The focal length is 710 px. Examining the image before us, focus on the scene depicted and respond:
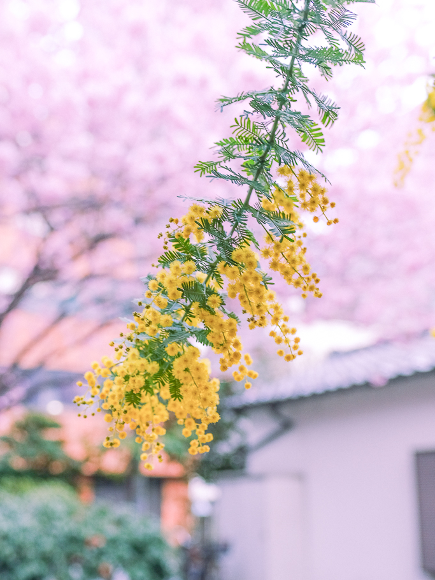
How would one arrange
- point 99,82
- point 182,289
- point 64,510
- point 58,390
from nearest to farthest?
1. point 182,289
2. point 99,82
3. point 64,510
4. point 58,390

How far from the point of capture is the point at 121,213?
25.2 ft

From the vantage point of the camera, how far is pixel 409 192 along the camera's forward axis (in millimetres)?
7969

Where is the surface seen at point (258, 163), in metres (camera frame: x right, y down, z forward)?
(0.10, -0.30, 1.68)

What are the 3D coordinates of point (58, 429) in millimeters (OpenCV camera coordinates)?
(-2486, 2177, 11285)

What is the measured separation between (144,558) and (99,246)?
360cm

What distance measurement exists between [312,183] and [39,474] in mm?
10067

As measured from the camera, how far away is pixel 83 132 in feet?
24.8

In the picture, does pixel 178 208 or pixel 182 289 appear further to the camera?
pixel 178 208

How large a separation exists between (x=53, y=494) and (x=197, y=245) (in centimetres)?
857

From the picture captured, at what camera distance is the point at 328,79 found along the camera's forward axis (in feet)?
5.81

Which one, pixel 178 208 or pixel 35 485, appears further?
pixel 35 485

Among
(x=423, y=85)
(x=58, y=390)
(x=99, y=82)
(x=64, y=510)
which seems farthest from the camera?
(x=58, y=390)

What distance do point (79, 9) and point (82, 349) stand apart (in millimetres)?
6945

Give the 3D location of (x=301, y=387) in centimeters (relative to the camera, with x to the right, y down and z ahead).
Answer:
(108, 125, 926)

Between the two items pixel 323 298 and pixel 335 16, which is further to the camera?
pixel 323 298

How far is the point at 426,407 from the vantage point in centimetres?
730

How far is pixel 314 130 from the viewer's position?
5.61 feet

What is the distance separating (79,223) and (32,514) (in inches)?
137

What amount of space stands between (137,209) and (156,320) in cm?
610

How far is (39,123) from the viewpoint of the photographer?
730 cm

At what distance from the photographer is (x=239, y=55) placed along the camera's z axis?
778 cm

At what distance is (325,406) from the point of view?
9.01m
